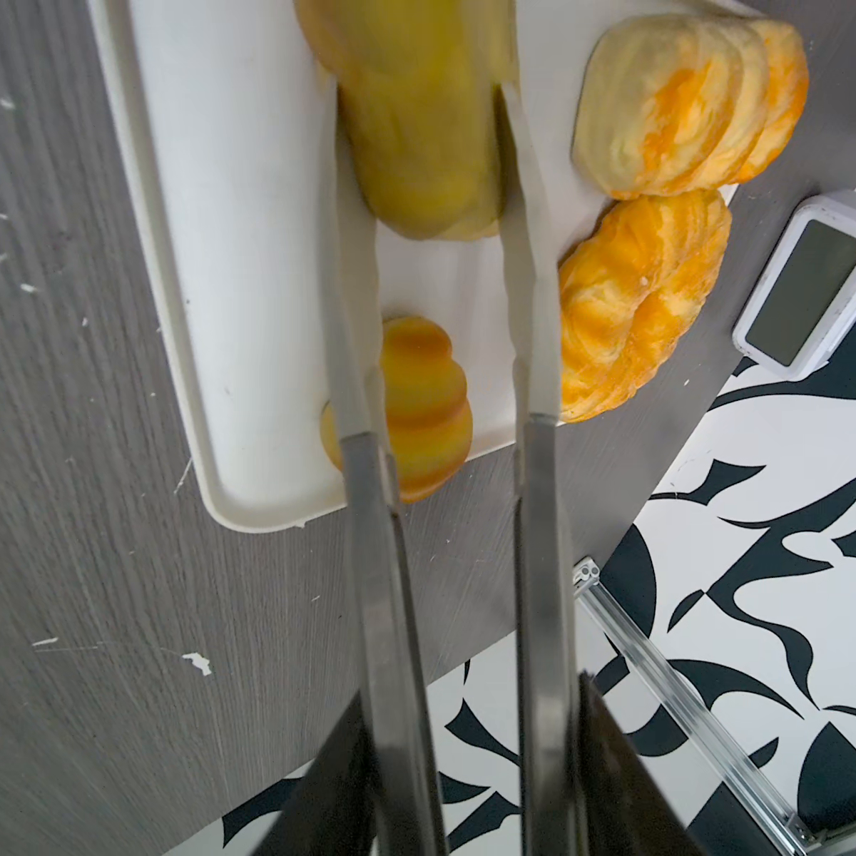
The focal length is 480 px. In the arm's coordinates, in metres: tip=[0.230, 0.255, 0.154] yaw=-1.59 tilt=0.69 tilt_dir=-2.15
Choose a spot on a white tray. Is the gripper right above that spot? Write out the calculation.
White tray: at (237, 297)
Where the gripper would land: (243, 331)
Error right in the picture ≈ 0.002 m
Error up in the picture ≈ 0.013 m
Picture right, in the arm's axes = (cos(yaw), sin(yaw)) = (cos(-1.59), sin(-1.59)) = (-0.019, -1.000)
Picture up, in the arm's axes = (-sin(yaw), cos(yaw)) = (1.000, -0.019)
Move = error right × picture right + error up × picture up = 0.002 × (-0.019, -1.000) + 0.013 × (1.000, -0.019) = (0.013, -0.002) m
Target = tip + move = (0.230, 0.255) + (0.013, -0.002) = (0.243, 0.253) m
Length of the move = √(0.013² + (-0.002)²) = 0.013 m
Lined up (within 0.02 m)? 0.013 < 0.02, so yes
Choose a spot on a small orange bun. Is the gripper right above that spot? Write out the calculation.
Small orange bun: at (426, 407)
Where the gripper would land: (243, 331)
Error right in the picture ≈ 0.051 m
Error up in the picture ≈ -0.033 m
Picture right, in the arm's axes = (cos(yaw), sin(yaw)) = (cos(-1.59), sin(-1.59)) = (-0.019, -1.000)
Picture up, in the arm's axes = (-sin(yaw), cos(yaw)) = (1.000, -0.019)
Move = error right × picture right + error up × picture up = 0.051 × (-0.019, -1.000) + (-0.033) × (1.000, -0.019) = (-0.034, -0.050) m
Target = tip + move = (0.230, 0.255) + (-0.034, -0.050) = (0.196, 0.205) m
Length of the move = √((-0.034)² + (-0.050)²) = 0.060 m
Lined up (within 0.02 m)? 0.060 ≥ 0.02, so no
